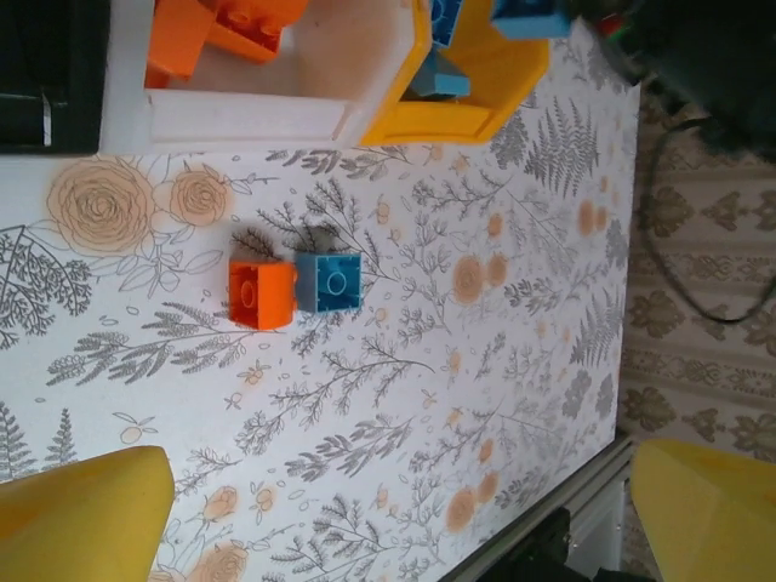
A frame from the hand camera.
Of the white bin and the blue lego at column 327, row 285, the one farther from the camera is the blue lego.
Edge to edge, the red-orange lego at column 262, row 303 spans 3.3 centimetres.
